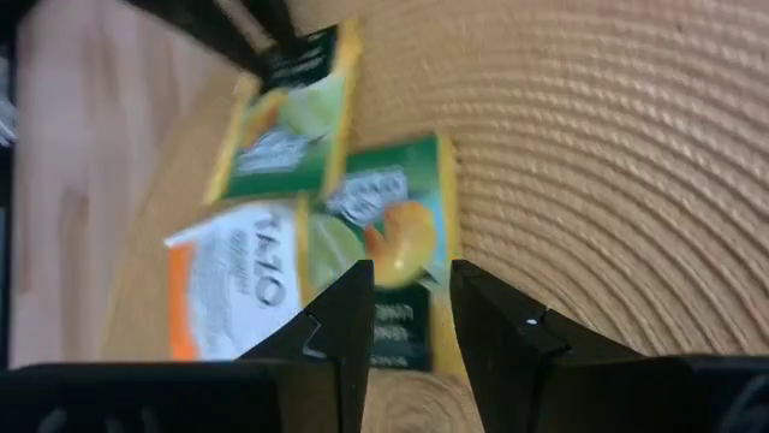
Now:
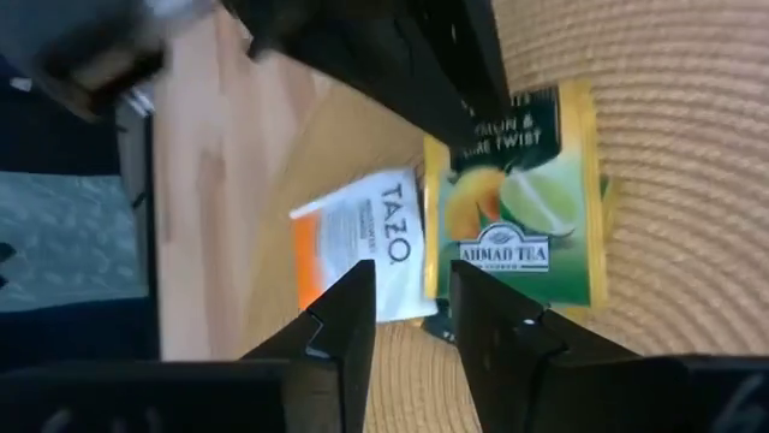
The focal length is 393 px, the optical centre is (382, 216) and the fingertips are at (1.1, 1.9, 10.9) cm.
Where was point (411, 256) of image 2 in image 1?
[285, 302]
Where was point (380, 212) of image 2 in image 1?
[253, 246]
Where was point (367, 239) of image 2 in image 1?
[236, 276]
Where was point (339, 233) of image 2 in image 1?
[211, 267]
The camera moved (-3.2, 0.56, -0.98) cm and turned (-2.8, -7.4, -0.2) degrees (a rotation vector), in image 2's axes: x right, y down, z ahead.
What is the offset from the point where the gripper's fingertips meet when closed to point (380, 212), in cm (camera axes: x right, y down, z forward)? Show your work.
Match in image 1: (253, 246)
Lens distortion: small
Corrected for the turn = (253, 246) rotated by (2.8, 7.4, 0.2) degrees = (307, 226)
Disparity in x = 307 − 380 = -73 px
Pixels from centre = 307 − 382 = -75 px
Depth = (focal length × move right − pixels from centre × move ahead) / disparity = (393 × (-3.2) − (-75) × (-0.98)) / (-73) = (-1257.6 − 73.5) / (-73) = -1331.1 / (-73) = 18.2 cm
Right of the camera = (x − centre x) × depth / focal length = (380 − 382) × 18.2 / 393 = -0.1 cm
Down from the camera = (y − centre y) × depth / focal length = (212 − 216) × 18.2 / 393 = -0.2 cm
From the fingertips = (right, down, depth) − fingertips = (-0.1, -0.2, 18.2) − (1.1, 1.9, 10.9) = (-1.2, -2.1, 7.3) cm
Is that point where the fingertips would close? no
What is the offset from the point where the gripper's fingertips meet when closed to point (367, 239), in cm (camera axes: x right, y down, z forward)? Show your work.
Match in image 1: (236, 276)
Lens distortion: small
Corrected for the turn = (236, 276) rotated by (2.8, 7.4, 0.2) degrees = (292, 254)
Disparity in x = 292 − 367 = -75 px
Pixels from centre = 292 − 382 = -90 px
Depth = (focal length × move right − pixels from centre × move ahead) / disparity = (393 × (-3.2) − (-90) × (-0.98)) / (-75) = (-1257.6 − 88.2) / (-75) = -1345.8 / (-75) = 17.9 cm
Right of the camera = (x − centre x) × depth / focal length = (367 − 382) × 17.9 / 393 = -0.7 cm
Down from the camera = (y − centre y) × depth / focal length = (239 − 216) × 17.9 / 393 = 1.0 cm
From the fingertips = (right, down, depth) − fingertips = (-0.7, 1.0, 17.9) − (1.1, 1.9, 10.9) = (-1.8, -0.9, 7.0) cm
Is that point where the fingertips would close? no
